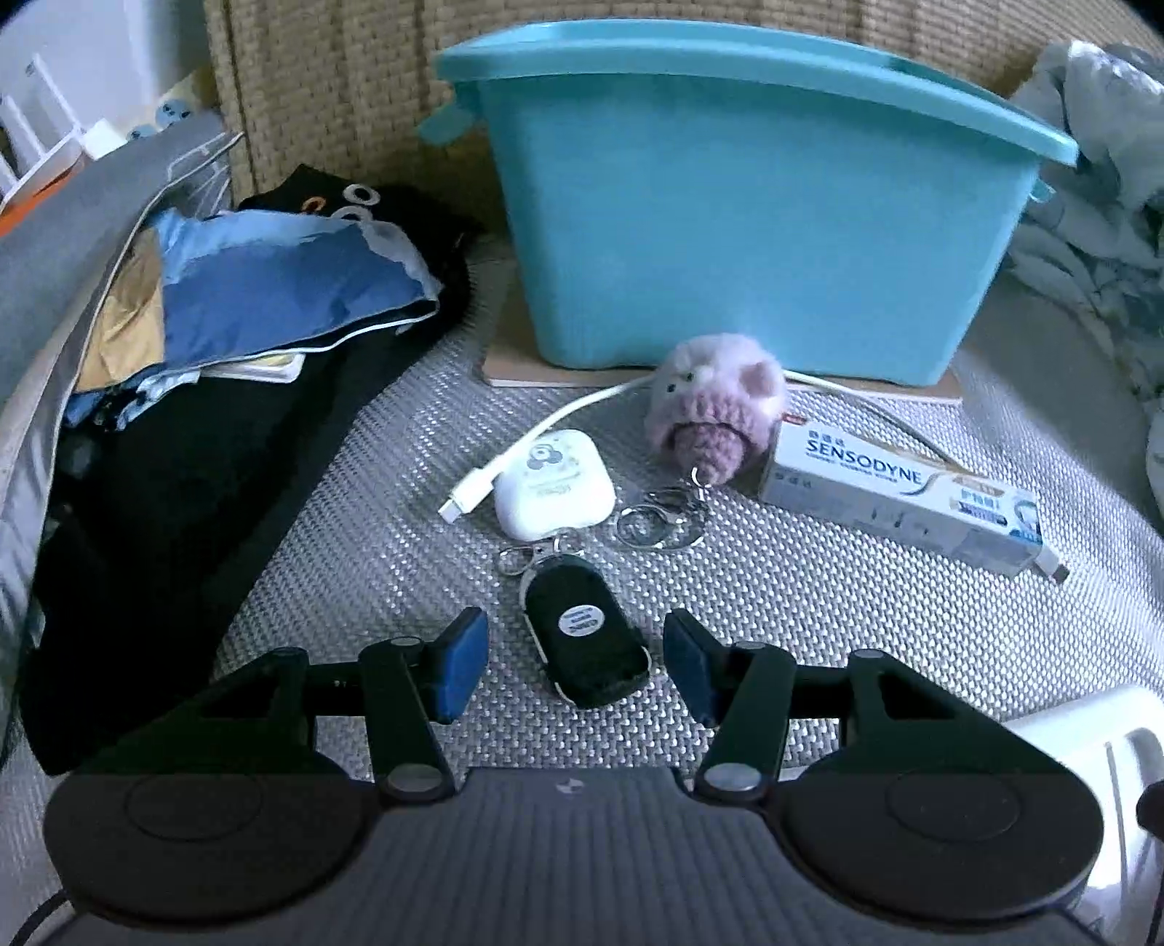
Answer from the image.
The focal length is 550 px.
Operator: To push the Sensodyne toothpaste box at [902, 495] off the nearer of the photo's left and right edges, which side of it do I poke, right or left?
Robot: left
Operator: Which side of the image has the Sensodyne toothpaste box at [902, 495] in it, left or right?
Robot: right
